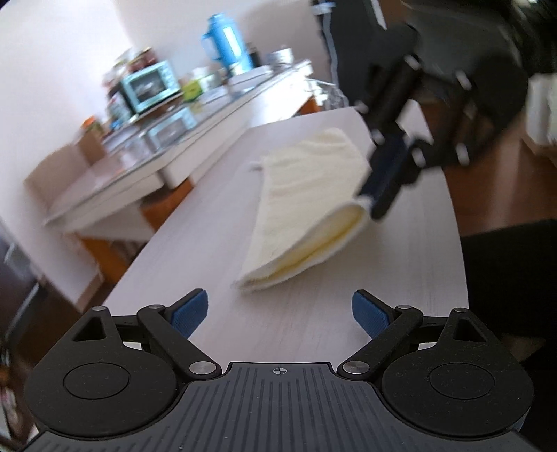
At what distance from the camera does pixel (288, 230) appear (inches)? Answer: Approximately 10.3 inches
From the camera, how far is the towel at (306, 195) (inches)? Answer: Approximately 11.8 inches
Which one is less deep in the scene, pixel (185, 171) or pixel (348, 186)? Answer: Pixel (348, 186)
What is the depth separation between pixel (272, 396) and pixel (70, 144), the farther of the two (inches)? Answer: Approximately 43.9 inches
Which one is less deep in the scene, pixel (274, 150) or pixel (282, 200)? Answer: Pixel (282, 200)
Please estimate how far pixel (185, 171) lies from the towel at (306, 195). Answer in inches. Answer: Approximately 9.3 inches
